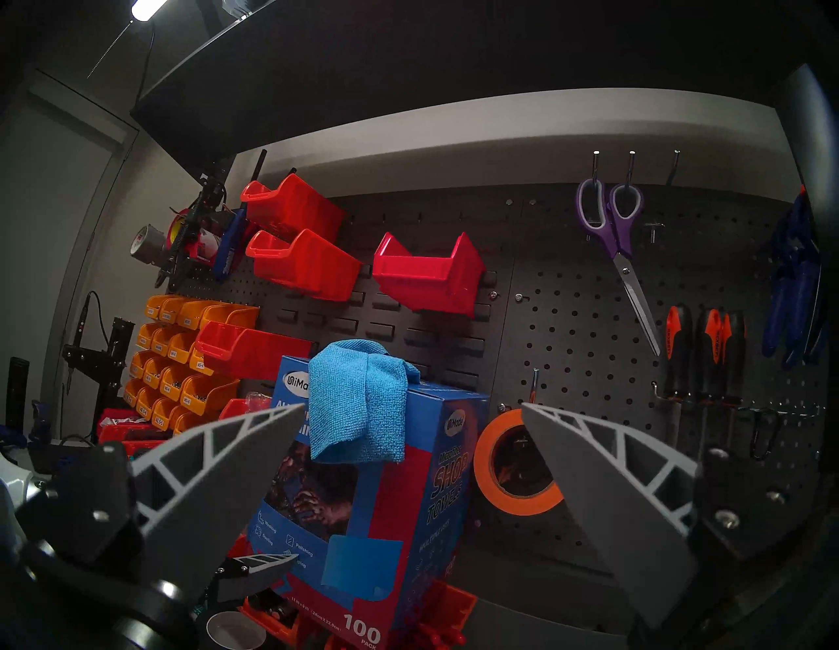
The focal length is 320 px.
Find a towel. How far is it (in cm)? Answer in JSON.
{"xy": [356, 382], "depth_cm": 24.7}
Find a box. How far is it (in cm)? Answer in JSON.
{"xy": [371, 529], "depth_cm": 24.3}
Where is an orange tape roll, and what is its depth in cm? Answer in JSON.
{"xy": [505, 432], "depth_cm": 36.0}
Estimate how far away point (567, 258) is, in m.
0.422
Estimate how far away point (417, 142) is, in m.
0.737
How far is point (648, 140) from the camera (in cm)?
51.0
